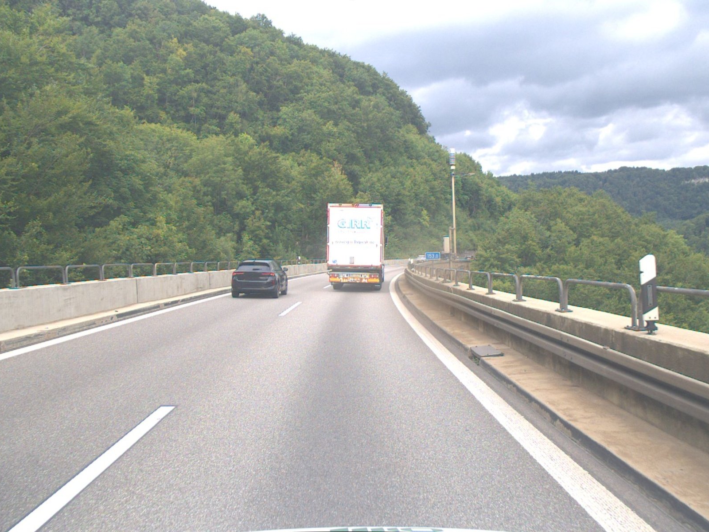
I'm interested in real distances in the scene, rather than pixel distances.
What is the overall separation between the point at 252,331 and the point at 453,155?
8.58 meters

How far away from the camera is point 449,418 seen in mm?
7097

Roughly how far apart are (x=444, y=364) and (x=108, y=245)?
1725cm

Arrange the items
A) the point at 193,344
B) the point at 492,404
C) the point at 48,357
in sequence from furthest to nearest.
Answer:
the point at 193,344 > the point at 48,357 > the point at 492,404

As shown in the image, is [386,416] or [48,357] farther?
[48,357]

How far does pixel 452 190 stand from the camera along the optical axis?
2043cm

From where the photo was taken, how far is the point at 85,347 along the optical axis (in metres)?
12.1

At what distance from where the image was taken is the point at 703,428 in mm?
5400

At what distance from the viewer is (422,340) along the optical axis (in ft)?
45.0

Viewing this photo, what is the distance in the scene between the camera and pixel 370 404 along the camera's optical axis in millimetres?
7694

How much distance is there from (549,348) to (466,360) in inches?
76.4

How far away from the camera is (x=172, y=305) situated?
21845 mm

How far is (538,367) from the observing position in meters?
9.29

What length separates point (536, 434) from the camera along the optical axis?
638 centimetres

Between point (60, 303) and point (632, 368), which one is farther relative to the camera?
point (60, 303)

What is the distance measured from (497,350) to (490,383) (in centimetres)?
217

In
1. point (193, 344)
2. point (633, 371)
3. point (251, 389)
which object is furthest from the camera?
point (193, 344)

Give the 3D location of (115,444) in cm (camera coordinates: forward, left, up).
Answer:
(578, 193, -137)

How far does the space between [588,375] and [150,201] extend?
27.4m

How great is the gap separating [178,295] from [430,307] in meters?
9.31

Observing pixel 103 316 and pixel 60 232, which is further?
pixel 60 232

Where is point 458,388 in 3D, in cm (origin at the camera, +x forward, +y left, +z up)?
(871, -126, -141)

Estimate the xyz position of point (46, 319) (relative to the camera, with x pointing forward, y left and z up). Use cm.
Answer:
(1459, 630, -104)
